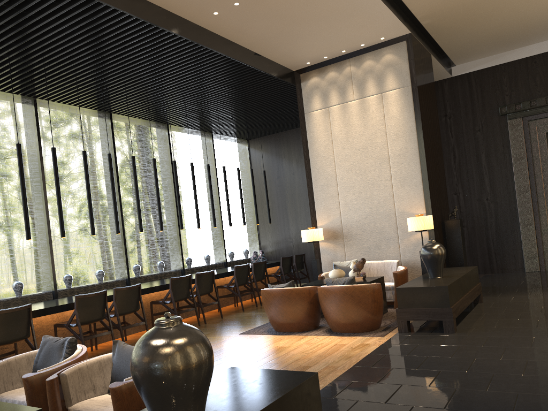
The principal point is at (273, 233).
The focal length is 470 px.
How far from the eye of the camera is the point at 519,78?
9288 millimetres

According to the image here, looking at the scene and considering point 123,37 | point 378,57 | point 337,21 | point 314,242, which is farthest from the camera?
point 314,242

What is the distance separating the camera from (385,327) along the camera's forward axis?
582 centimetres

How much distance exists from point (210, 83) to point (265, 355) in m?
4.92

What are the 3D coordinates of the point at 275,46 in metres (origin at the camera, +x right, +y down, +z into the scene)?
(0.03, -2.89, 7.32)

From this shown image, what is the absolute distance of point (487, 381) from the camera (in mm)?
3525

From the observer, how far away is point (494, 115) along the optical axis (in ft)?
31.4

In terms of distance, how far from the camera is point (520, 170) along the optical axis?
9333 millimetres

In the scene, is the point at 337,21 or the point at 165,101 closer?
the point at 337,21

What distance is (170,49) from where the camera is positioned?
6398mm

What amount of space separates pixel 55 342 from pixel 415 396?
268cm

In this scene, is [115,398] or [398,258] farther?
[398,258]

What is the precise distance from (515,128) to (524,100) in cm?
55

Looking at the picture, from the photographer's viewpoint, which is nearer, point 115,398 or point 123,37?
point 115,398

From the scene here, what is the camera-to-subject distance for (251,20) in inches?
250

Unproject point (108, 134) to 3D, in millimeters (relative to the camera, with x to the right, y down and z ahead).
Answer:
(-3119, -1880, 8951)

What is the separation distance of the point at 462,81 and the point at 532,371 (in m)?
7.76

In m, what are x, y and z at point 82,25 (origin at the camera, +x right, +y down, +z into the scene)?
(-2.26, -2.44, 5.58)

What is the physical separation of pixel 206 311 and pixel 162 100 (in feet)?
13.0

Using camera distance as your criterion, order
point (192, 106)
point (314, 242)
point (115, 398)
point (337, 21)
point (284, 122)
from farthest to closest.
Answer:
1. point (284, 122)
2. point (192, 106)
3. point (314, 242)
4. point (337, 21)
5. point (115, 398)

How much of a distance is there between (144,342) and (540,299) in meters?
6.24

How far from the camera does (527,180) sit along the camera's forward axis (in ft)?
30.4

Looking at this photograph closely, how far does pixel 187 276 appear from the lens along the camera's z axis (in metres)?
7.36
